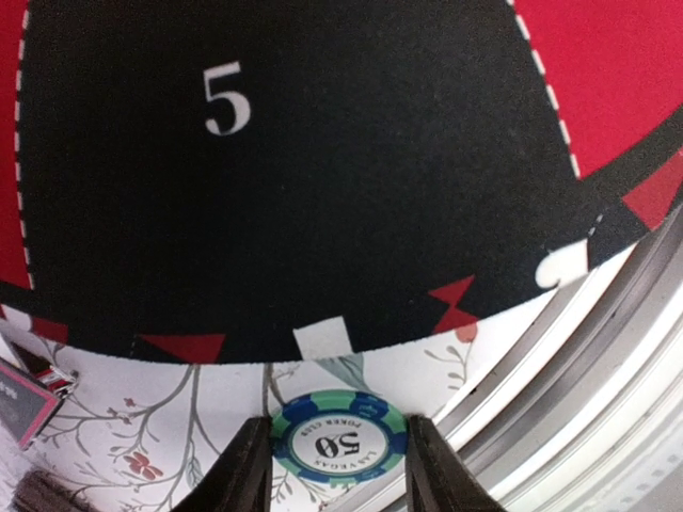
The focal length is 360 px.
Operator: What's the depth to the surface at x=321, y=393, in meters? Number only.
Robot: 0.088
Operator: Am I right that the surface at x=153, y=302 is closer to the camera than the surface at x=479, y=401, or not?
Robot: Yep.
Operator: The surface at x=543, y=400 closer than 0.2 metres to the lens?
Robot: Yep.
